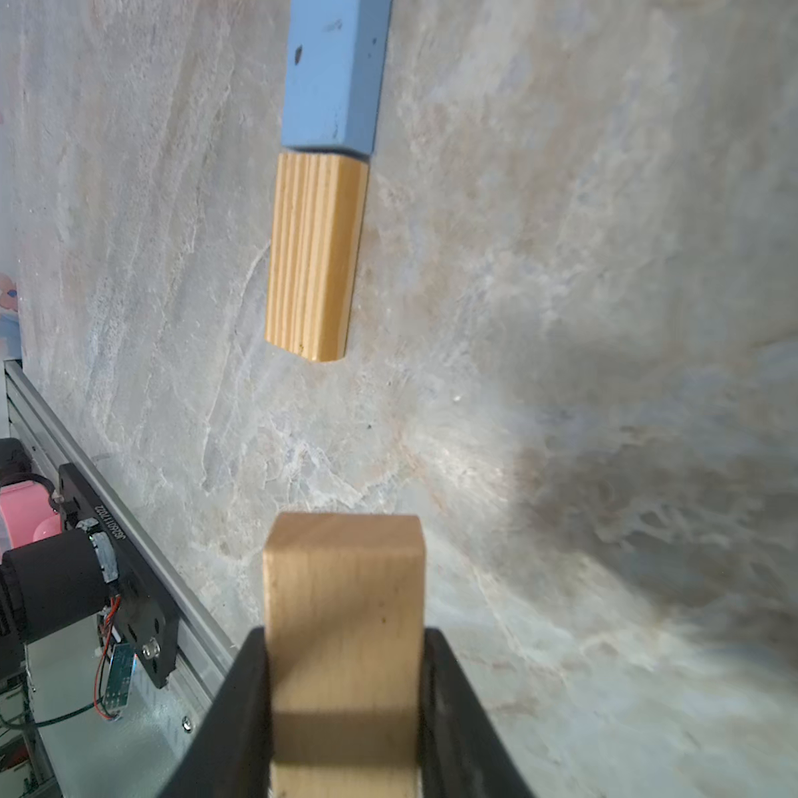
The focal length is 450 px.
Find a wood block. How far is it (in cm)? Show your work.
Position in the image: (342, 563)
Edge pixels: (267, 655), (421, 655)
Span in the image = 421 - 267 = 154 px
Physical span ≈ 2.9 cm
Distance from the camera = focal length * physical span / span in the image = 450 * 2.9 / 154 = 8.5 cm
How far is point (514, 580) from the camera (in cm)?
13.0
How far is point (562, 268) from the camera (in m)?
0.11
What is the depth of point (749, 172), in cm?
8.6
